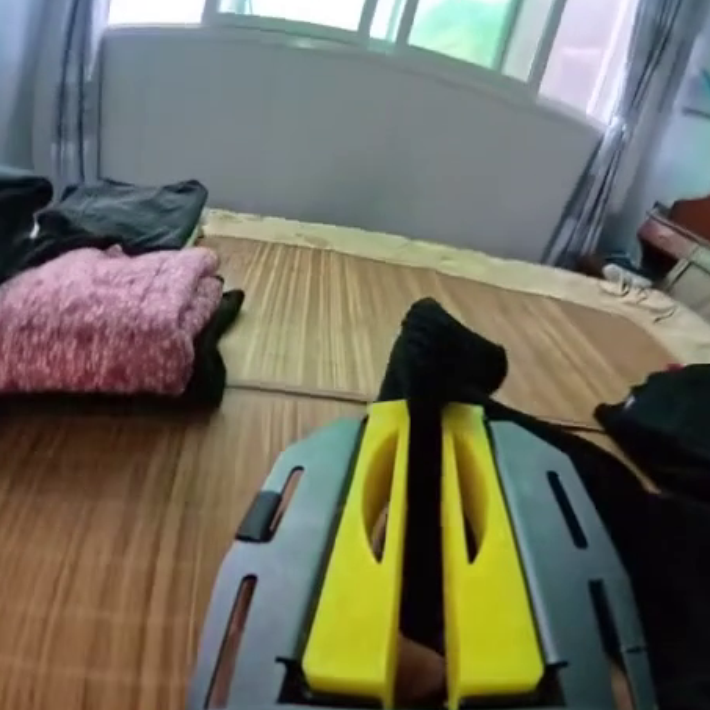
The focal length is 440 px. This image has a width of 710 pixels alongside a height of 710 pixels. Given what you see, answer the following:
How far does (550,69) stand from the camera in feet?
6.39

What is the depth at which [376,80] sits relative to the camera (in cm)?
181.5

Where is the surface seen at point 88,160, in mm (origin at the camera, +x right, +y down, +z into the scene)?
(-1203, -891, 1725)

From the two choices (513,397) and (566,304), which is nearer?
(513,397)

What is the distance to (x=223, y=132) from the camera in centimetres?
182.6

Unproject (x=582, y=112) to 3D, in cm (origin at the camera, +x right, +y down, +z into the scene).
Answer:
(116.4, -135.4, 201.0)

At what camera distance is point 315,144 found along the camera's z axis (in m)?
1.92

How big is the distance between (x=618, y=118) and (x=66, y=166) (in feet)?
8.90

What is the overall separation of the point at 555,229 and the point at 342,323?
2000 mm

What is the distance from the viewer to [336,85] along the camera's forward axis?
1.80 metres

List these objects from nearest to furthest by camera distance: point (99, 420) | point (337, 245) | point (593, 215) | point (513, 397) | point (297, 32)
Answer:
point (99, 420), point (513, 397), point (337, 245), point (297, 32), point (593, 215)

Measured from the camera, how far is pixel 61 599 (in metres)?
0.31

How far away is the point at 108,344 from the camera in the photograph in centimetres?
46.7

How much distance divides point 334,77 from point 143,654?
6.870 ft

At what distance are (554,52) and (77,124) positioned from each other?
229.1 cm

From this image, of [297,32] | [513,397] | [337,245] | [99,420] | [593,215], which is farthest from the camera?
[593,215]

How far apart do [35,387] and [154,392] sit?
0.498ft

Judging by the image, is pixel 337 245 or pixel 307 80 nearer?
pixel 337 245

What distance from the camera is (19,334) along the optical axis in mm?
450

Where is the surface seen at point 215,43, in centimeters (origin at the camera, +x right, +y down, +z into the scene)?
(-62.6, -134.0, 162.3)

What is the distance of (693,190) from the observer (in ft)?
5.76

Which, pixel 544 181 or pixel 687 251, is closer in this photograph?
pixel 687 251

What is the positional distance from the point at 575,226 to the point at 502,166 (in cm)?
55.8
